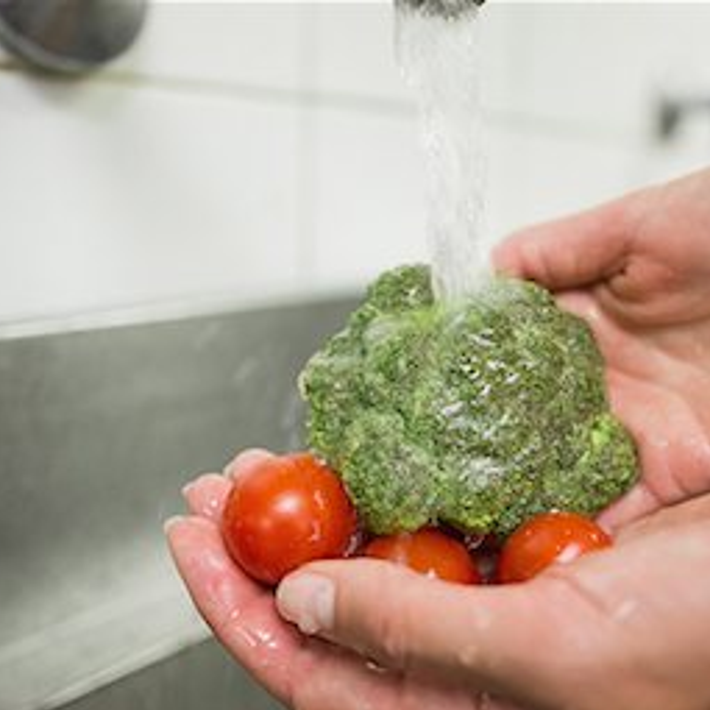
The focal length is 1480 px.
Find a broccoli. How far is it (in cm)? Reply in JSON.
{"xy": [466, 407], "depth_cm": 39.0}
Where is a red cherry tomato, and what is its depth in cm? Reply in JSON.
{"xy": [288, 516], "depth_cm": 36.2}
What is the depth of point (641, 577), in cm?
31.1
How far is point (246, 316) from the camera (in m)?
0.506
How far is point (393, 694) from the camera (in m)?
0.335
